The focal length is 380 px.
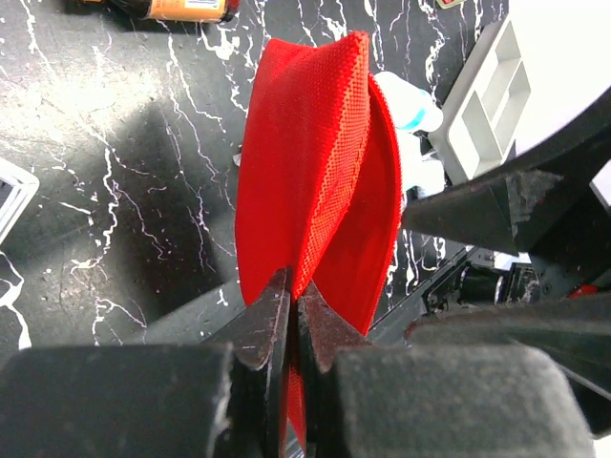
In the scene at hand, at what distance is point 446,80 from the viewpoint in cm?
48.3

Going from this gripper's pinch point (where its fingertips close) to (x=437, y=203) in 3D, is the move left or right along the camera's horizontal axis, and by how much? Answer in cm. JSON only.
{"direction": "right", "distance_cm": 7.5}

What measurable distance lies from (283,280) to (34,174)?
7.08 inches

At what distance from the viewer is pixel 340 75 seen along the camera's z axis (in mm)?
111

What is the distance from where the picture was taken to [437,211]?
0.652ft

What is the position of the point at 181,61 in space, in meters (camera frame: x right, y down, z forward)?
(-0.082, -0.120, 0.263)

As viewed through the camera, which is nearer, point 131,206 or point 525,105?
point 131,206

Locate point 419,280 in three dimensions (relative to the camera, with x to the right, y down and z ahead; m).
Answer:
(0.161, 0.064, 0.496)

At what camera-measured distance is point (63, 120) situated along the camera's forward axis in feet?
0.727

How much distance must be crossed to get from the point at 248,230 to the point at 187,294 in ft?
0.464

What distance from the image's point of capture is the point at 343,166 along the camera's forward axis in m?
0.116

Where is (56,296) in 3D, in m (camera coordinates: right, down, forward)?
(-0.150, 0.040, 0.230)

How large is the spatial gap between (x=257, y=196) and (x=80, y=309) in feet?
0.526

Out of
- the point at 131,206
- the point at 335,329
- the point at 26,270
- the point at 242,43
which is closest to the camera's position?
the point at 335,329

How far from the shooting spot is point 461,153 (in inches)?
20.62

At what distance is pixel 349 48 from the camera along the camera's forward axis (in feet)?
0.361

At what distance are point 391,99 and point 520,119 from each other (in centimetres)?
32.4

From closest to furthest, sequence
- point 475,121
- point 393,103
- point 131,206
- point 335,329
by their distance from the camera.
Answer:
point 335,329
point 131,206
point 393,103
point 475,121

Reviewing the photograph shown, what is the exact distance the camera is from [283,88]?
5.63 inches

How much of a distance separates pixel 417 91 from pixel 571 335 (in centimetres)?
30.5

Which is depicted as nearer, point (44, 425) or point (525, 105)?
point (44, 425)

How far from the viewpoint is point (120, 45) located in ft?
0.777

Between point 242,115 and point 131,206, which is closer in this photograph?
point 131,206

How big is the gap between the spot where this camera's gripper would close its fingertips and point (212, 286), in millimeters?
166

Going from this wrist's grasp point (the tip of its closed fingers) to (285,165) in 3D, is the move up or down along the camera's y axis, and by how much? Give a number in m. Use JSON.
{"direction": "up", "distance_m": 0.043}

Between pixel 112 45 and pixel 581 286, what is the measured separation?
0.295 meters

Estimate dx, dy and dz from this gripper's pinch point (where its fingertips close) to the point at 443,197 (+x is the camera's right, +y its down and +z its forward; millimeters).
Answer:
(78, -37, 47)
